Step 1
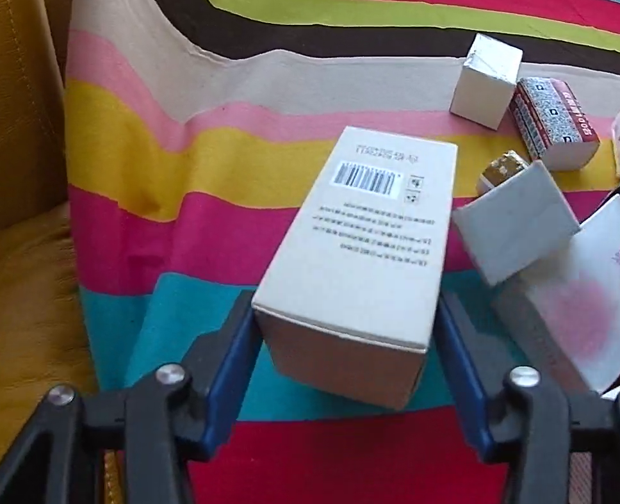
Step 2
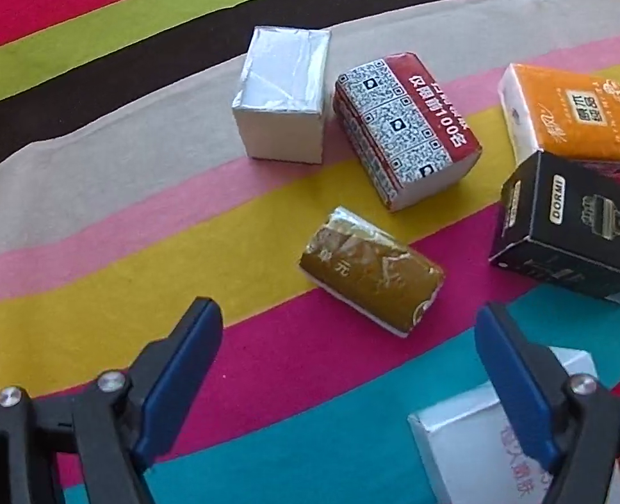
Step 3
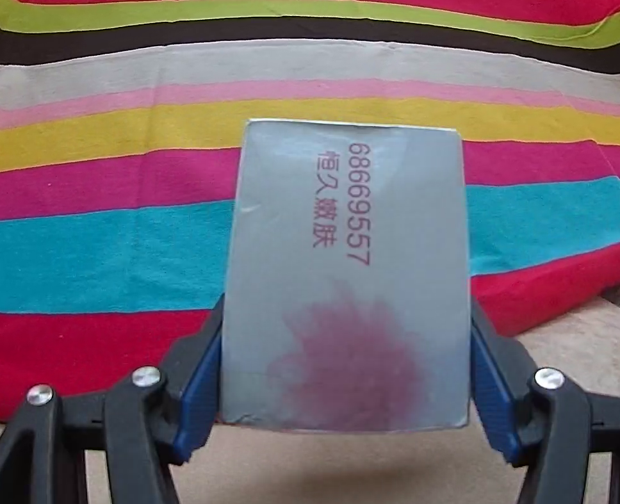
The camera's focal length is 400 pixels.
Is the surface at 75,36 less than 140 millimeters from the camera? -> No.
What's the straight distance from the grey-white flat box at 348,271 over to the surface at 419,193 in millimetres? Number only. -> 29
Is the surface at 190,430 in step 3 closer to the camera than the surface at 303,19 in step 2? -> Yes.
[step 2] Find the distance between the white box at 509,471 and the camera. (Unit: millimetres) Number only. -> 103
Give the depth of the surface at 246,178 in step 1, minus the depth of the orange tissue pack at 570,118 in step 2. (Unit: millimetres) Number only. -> 63
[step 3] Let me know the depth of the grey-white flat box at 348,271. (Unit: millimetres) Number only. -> 101
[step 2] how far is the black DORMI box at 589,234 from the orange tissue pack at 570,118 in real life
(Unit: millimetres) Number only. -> 61
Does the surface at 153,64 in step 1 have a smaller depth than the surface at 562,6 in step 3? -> Yes.
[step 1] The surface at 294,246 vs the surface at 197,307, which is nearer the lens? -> surface at 294,246
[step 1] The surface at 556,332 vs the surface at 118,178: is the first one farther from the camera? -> No.
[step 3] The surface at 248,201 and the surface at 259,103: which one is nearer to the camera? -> surface at 248,201
